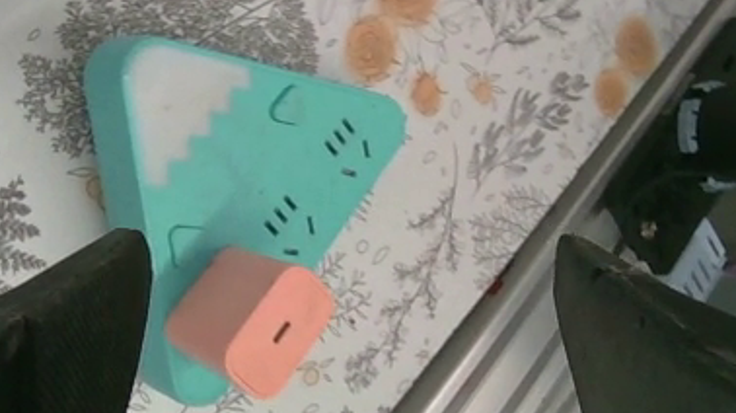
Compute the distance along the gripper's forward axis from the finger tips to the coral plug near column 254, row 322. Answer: ~3.1 centimeters
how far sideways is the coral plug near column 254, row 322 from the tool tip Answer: 3.0 centimeters left
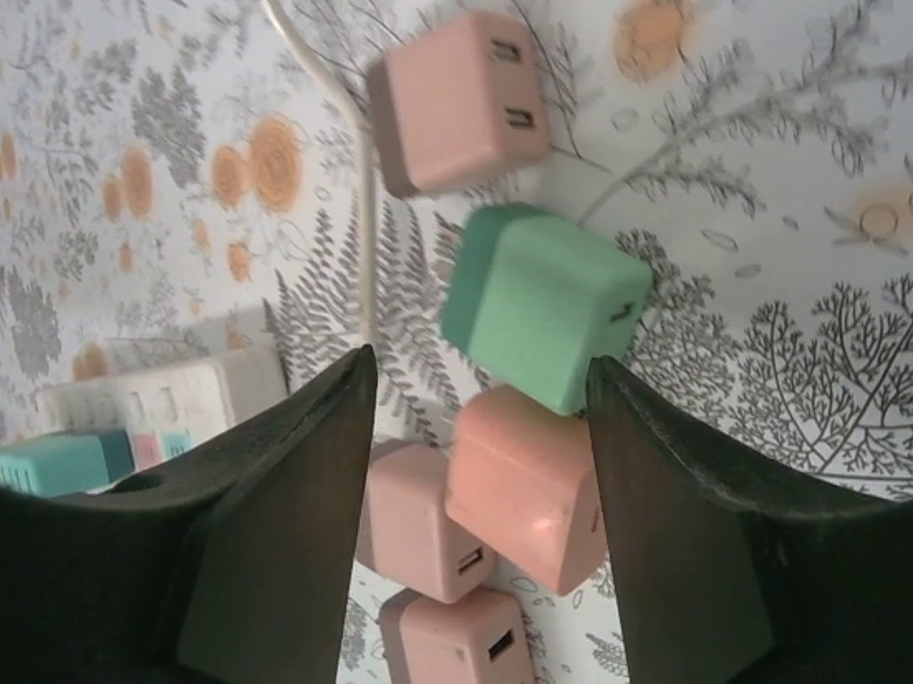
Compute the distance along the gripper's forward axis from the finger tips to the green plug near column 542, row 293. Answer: ~1.7 centimeters
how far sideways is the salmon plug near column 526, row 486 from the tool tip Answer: 1.1 centimeters right
